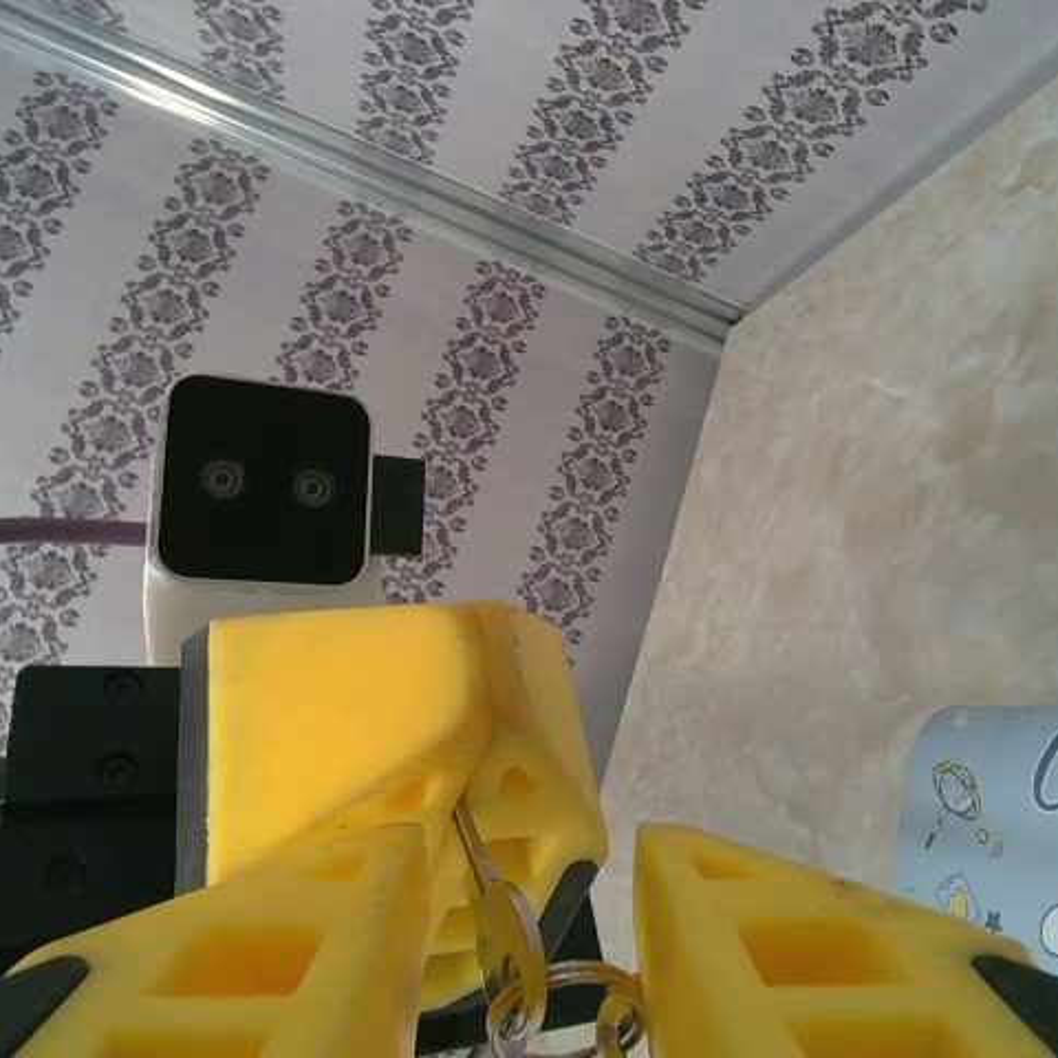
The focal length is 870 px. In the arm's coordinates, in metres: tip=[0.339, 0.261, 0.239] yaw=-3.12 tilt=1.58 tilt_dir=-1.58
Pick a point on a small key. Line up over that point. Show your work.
Small key: pixel (483, 867)
Spot straight below the gripper: (533, 866)
Gap right in the picture ≈ -0.007 m
Gap up in the picture ≈ 0.005 m
Picture right, in the arm's axes = (cos(yaw), sin(yaw)) = (cos(-3.12), sin(-3.12)) = (-1.000, -0.022)
Picture up, in the arm's axes = (-sin(yaw), cos(yaw)) = (0.022, -1.000)
Move = gap right · picture right + gap up · picture up = -0.007 · (-1.000, -0.022) + 0.005 · (0.022, -1.000) = (0.007, -0.005) m
Goal = tip + move = (0.339, 0.261) + (0.007, -0.005) = (0.346, 0.256) m
Distance to move = √(0.007² + (-0.005)²) = 0.009 m
Lined up before moving (within 0.02 m)? 0.009 < 0.02, so yes
